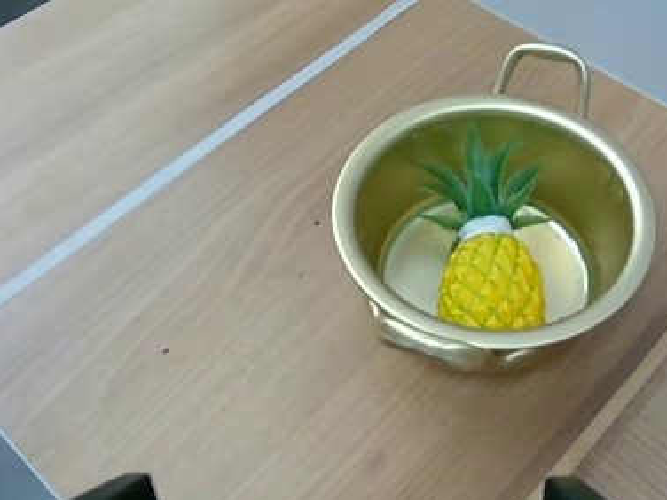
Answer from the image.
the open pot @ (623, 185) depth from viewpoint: 14.0 inches.
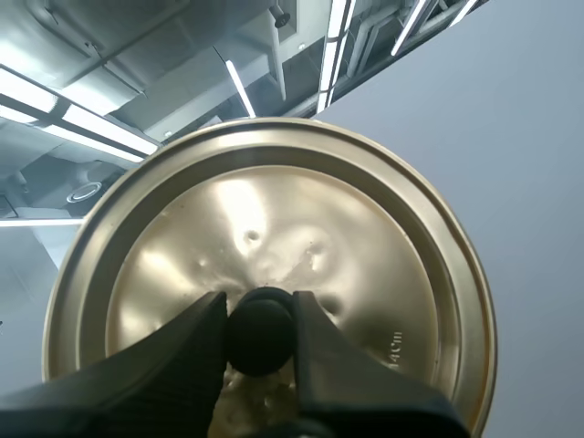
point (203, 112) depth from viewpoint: 119.0 inches.
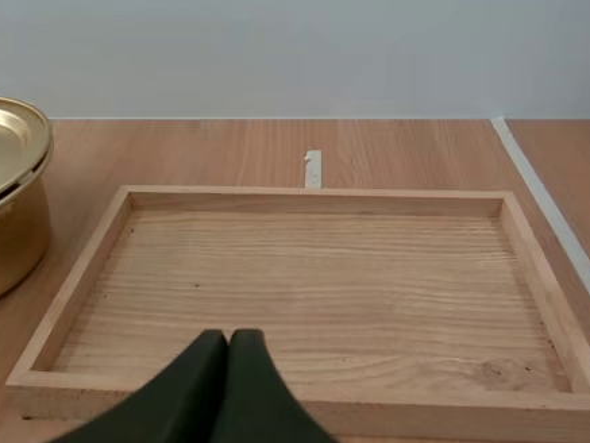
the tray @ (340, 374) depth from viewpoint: 9.8 inches.
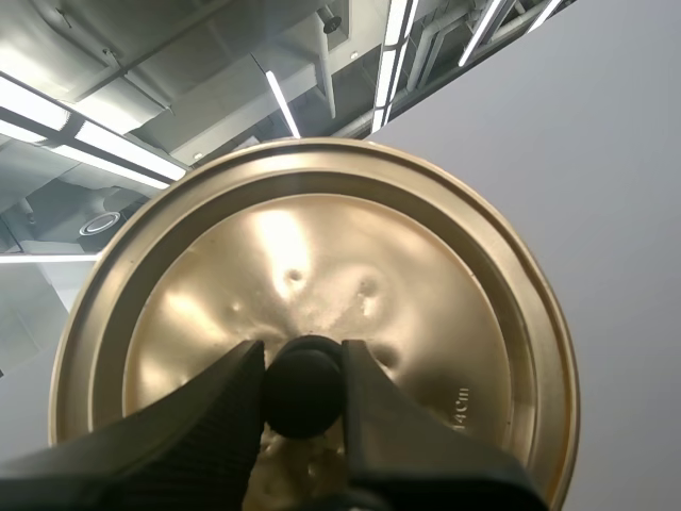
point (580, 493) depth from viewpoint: 15.6 inches.
